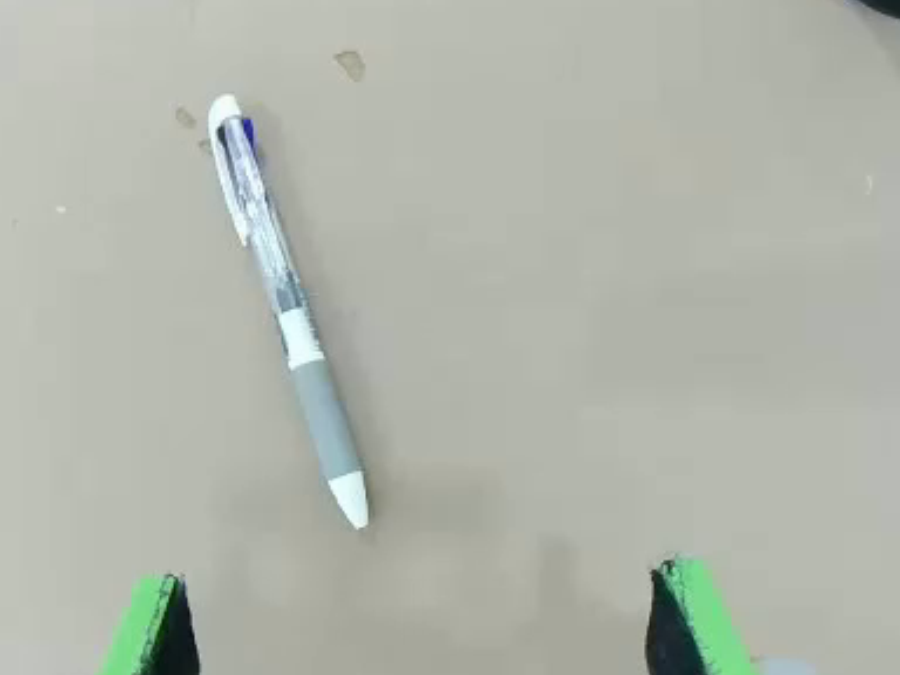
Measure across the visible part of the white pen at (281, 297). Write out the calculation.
Actual size ≈ 14.2 cm
Edge pixels: (218, 99), (356, 528)
Size in pixels = √((356 - 218)² + (528 - 99)²) = 451 px
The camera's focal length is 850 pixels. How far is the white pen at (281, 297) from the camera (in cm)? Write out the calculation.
Distance = focal length × actual size / size in pixels = 850 × 14.2 / 451 = 26.8 cm
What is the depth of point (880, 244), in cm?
23.5
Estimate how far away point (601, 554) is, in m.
0.24
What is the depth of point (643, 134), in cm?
25.0
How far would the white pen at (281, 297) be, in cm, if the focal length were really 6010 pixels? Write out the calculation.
Distance = focal length × actual size / size in pixels = 6010 × 14.2 / 451 = 189.2 cm
